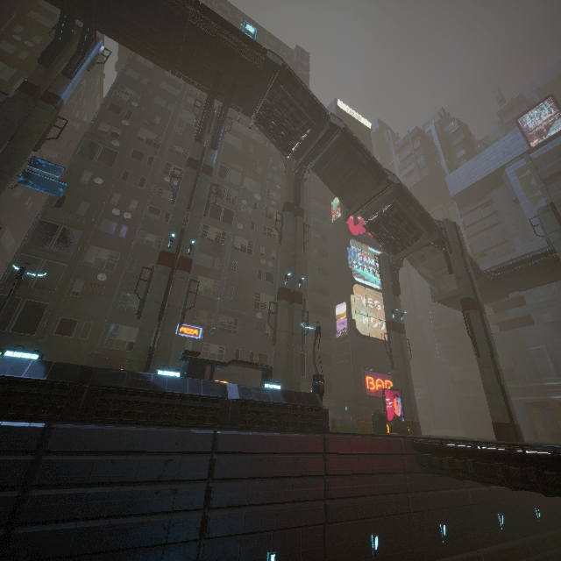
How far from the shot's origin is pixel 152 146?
1161 inches

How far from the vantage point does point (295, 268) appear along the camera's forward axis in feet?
79.2

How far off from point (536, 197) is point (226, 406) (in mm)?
47440

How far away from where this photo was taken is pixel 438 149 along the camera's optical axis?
69188 mm

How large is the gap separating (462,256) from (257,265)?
19595 millimetres

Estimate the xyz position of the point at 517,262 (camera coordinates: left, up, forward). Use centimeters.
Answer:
(-2220, 168, 2627)

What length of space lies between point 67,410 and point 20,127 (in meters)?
17.3

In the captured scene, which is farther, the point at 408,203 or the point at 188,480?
the point at 408,203

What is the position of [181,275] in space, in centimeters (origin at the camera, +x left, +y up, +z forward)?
(660, 32, 1861)

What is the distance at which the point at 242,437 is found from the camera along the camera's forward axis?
41.6 ft

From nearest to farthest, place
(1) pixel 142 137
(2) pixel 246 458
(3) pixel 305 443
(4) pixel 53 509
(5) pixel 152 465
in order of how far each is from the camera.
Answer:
(4) pixel 53 509 < (5) pixel 152 465 < (2) pixel 246 458 < (3) pixel 305 443 < (1) pixel 142 137

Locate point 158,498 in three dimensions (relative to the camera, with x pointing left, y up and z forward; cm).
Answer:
(453, -807, 1039)

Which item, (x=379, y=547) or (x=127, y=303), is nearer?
(x=379, y=547)

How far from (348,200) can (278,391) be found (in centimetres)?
2042

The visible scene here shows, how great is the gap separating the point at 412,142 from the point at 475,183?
3132 centimetres

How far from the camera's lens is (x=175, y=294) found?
17953 millimetres

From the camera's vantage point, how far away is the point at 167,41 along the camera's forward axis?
71.2ft

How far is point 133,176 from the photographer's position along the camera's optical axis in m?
27.1

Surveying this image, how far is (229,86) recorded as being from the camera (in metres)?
24.4

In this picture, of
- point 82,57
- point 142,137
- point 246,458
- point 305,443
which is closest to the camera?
point 246,458

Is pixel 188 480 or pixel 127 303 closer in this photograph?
pixel 188 480

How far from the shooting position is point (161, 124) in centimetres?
3127

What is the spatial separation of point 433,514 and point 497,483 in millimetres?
4990
